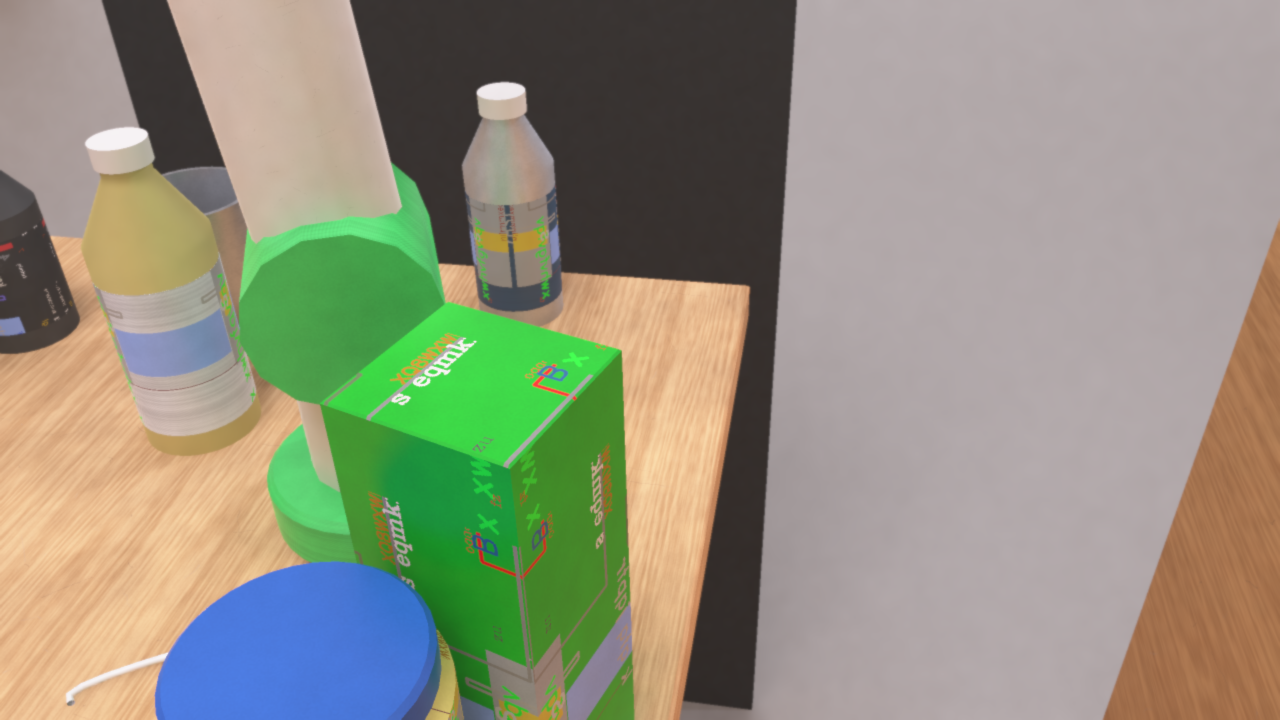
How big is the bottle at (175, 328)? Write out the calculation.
True size ≈ 18.9 cm
Opposite edges: (110, 130), (216, 449)
Size in pixels = √((216 − 110)² + (449 − 130)²) = 336 px
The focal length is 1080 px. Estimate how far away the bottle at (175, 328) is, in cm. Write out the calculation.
Depth = focal length × true size ÷ size in pixels = 1080 × 18.9 ÷ 336 = 60.8 cm
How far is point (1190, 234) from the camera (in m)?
2.659
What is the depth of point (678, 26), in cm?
99.5
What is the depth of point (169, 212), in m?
0.569
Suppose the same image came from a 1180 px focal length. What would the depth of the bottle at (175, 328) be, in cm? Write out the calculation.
Depth = focal length × true size ÷ size in pixels = 1180 × 18.9 ÷ 336 = 66.4 cm
